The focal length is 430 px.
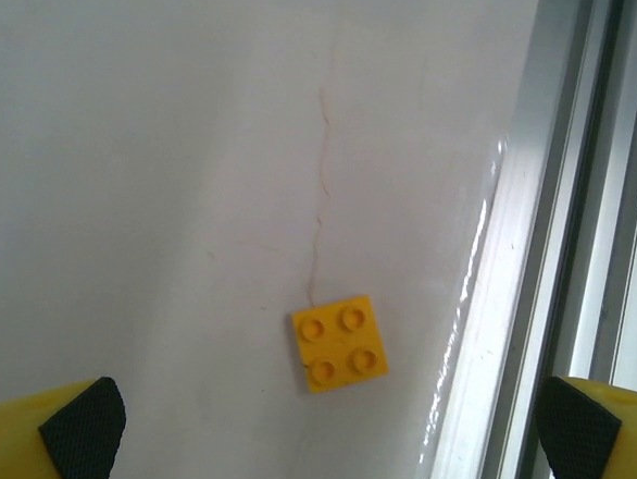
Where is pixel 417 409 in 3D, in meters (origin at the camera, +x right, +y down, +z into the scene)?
(0.040, 0.069, 0.171)

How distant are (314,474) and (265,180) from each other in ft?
0.396

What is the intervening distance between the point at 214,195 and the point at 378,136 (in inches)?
2.97

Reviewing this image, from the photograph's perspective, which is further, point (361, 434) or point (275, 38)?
point (275, 38)

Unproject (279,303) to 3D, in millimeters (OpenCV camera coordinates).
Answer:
(-16, 26, 176)

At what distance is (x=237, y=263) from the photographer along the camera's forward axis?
0.178 m

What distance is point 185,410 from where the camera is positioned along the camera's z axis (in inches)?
6.68

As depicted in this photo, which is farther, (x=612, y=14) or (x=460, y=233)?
(x=612, y=14)

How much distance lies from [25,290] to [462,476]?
0.633 ft

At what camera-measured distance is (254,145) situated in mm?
186

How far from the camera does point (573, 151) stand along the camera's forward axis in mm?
192

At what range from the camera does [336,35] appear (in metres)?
0.194

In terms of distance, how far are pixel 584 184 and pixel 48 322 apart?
240mm

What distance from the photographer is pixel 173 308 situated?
175 millimetres

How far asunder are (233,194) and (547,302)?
0.143m

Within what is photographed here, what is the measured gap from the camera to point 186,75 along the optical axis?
0.190 meters

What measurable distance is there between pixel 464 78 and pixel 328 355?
13.5 cm

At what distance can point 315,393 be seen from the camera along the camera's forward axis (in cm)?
17.1

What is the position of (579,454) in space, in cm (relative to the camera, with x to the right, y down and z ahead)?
(4.9, 4.0, 7.9)

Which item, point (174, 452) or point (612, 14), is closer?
point (174, 452)

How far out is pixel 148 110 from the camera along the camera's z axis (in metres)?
0.188
